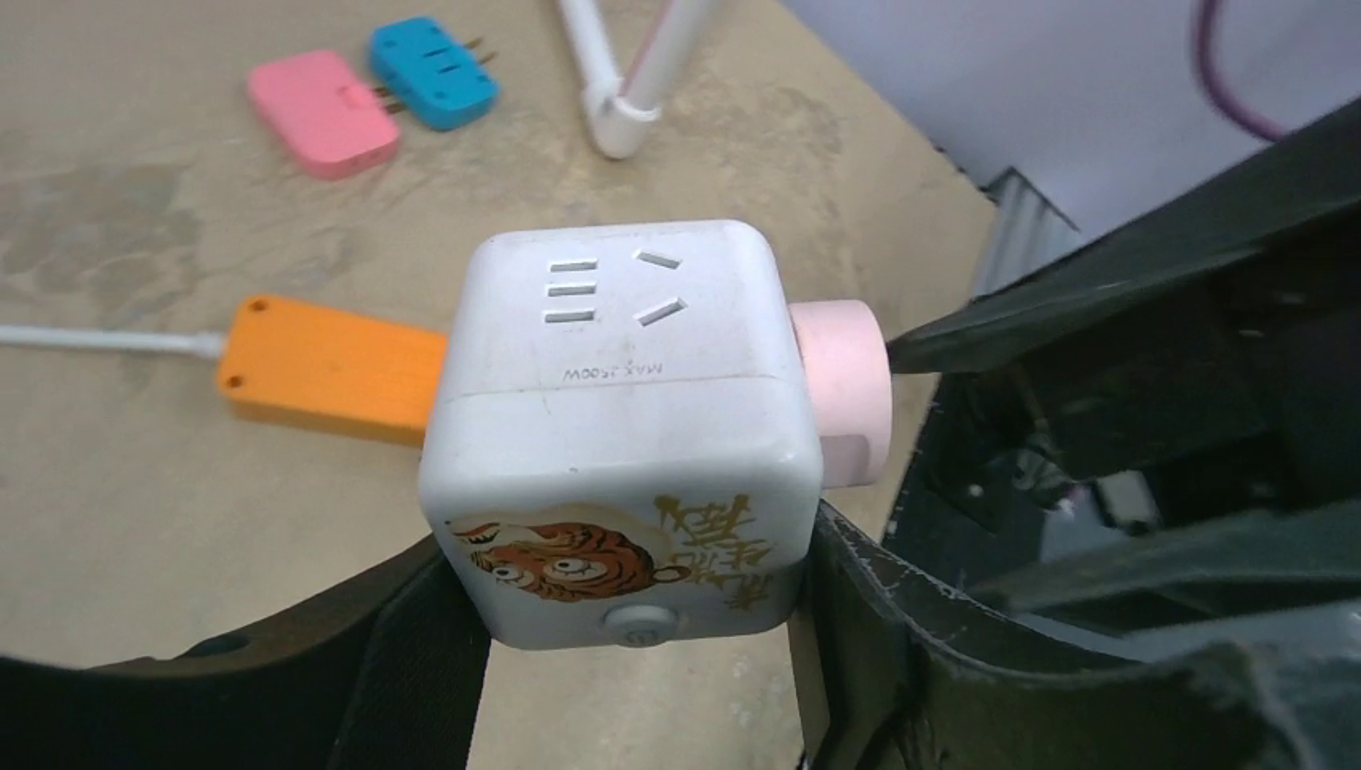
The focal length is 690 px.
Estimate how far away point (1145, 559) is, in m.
0.130
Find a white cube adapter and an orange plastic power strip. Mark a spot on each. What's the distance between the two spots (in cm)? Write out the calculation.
White cube adapter: at (663, 401), depth ≈ 9.6 cm
Orange plastic power strip: at (328, 369), depth ≈ 30.1 cm
Offset across the image ≈ 15.6 cm
Depth offset = 30.1 - 9.6 = 20.5 cm
Straight-line distance = sqrt(offset across the image^2 + depth offset^2) = sqrt(15.6^2 + 20.5^2) = 25.8 cm
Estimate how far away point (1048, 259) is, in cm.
67.1
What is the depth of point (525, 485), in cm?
9.0
